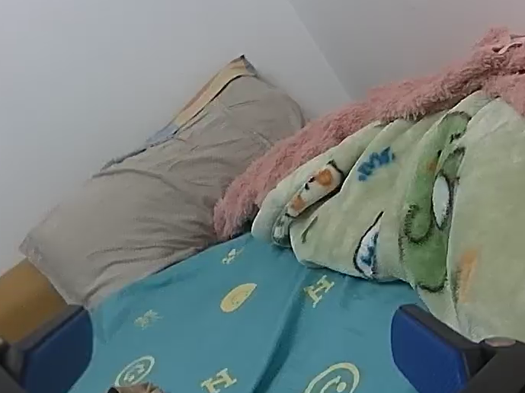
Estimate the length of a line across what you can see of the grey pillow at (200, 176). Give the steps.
True size ≈ 67.1 cm
Endpoints: (50, 280), (299, 109)
Size in the image = √((299 − 50)² + (280 − 109)²) = 302 px
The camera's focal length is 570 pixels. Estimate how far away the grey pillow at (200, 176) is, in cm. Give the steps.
Depth = focal length × true size ÷ size in the image = 570 × 67.1 ÷ 302 = 126.6 cm
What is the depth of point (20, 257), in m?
1.35
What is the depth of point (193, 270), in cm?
106.9
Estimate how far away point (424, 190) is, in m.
0.54
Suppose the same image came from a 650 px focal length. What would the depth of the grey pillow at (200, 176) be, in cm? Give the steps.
Depth = focal length × true size ÷ size in the image = 650 × 67.1 ÷ 302 = 144.4 cm
